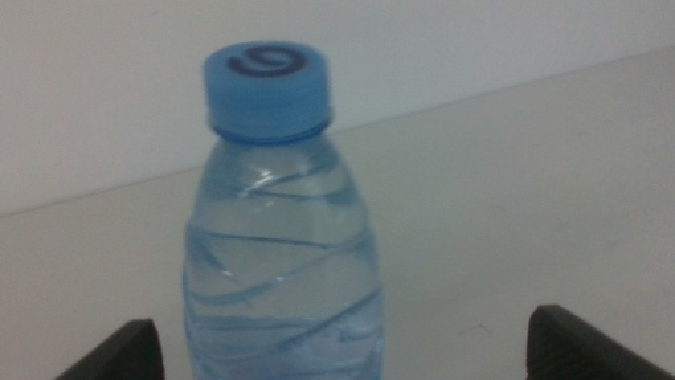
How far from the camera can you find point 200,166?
42.7 cm

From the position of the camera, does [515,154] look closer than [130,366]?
No

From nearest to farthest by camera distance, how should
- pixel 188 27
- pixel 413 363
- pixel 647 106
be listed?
pixel 413 363, pixel 188 27, pixel 647 106

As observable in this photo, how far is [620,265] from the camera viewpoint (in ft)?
1.105

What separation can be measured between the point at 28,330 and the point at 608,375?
11.00 inches

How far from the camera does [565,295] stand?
1.030 ft

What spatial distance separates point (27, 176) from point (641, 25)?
21.19 inches

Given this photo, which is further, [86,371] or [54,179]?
[54,179]

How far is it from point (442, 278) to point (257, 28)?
0.196 metres

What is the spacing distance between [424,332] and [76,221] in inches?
8.79

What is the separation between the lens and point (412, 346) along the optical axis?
0.928 feet

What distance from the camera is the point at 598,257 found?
0.343 meters

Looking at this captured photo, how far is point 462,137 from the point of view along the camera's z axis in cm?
47.2

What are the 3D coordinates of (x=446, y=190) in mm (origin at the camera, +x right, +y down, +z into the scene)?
(74, 0, 405)

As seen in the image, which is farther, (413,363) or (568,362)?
(413,363)

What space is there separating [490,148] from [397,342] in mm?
217

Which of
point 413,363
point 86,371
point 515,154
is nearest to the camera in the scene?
point 86,371

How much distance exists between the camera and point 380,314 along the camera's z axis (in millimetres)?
300

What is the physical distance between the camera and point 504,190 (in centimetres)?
40.5

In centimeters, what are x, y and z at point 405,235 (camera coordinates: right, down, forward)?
(4.1, 2.7, 35.9)

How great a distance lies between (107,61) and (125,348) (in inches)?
11.63

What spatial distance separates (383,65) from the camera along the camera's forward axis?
0.446m

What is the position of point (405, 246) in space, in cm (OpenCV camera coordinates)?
(4.0, 3.3, 34.9)
